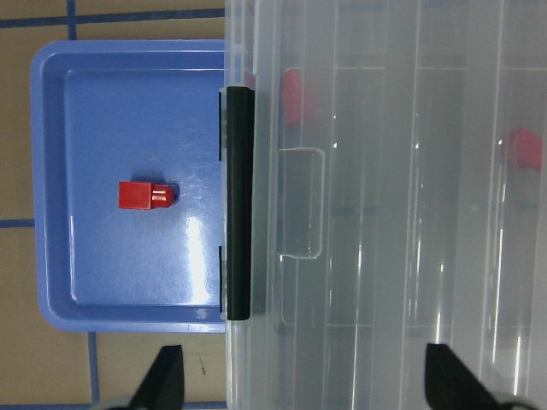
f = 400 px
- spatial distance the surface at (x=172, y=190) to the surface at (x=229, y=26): 0.221 m
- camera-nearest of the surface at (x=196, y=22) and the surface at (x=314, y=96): The surface at (x=314, y=96)
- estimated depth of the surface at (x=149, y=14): 0.463 m
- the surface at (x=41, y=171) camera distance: 0.451 m
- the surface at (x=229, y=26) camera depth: 0.299 m
